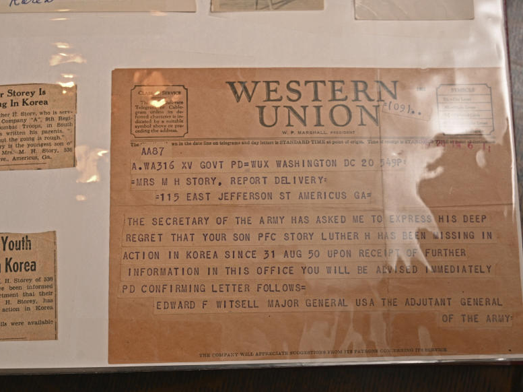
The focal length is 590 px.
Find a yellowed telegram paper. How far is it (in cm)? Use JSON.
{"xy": [314, 216], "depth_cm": 29.4}
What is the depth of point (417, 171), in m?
0.296
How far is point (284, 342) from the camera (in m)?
0.290
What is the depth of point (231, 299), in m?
0.291
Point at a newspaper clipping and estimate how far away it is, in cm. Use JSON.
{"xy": [8, 128], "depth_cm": 29.8}
